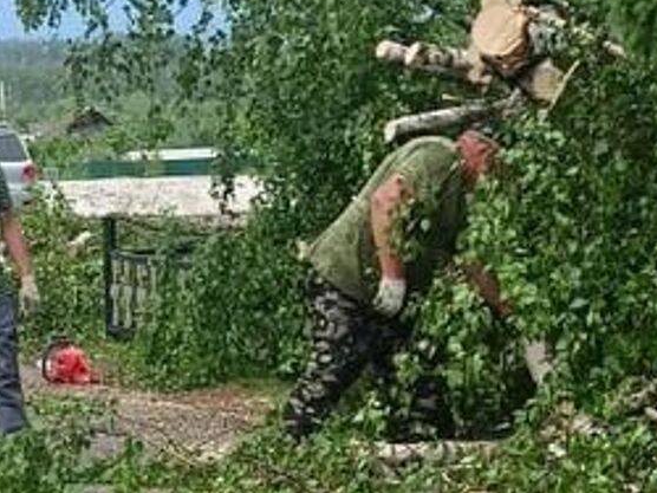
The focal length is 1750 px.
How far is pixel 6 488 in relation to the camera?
6131 millimetres

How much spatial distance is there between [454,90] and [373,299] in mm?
1812

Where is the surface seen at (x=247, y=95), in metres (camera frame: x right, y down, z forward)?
(-0.43, -0.80, 9.23)

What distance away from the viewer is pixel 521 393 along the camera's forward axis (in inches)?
233

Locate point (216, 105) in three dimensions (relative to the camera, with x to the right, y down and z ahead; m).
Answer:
(-0.62, -0.78, 9.71)

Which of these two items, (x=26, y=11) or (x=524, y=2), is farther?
(x=26, y=11)

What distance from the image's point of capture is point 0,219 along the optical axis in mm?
7191

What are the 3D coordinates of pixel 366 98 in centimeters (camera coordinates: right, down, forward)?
(18, -71, 844)

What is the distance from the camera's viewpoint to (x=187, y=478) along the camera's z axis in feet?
14.8

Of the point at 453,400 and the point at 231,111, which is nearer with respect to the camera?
the point at 453,400

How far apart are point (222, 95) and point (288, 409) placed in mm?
3527

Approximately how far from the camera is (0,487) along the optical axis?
614cm

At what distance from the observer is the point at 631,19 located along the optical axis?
4980mm

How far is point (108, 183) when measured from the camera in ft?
72.1

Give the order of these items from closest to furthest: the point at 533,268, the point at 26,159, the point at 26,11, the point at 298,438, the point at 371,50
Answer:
1. the point at 533,268
2. the point at 298,438
3. the point at 371,50
4. the point at 26,11
5. the point at 26,159

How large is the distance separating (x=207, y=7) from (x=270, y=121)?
34.3 inches

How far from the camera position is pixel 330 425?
5.05 metres

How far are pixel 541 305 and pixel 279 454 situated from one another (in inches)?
32.5

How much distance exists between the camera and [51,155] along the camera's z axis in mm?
13958

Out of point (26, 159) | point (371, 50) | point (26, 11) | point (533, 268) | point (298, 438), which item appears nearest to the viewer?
point (533, 268)

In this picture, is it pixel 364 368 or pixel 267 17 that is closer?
pixel 364 368

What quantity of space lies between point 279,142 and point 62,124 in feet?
14.2

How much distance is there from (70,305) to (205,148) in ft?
7.63
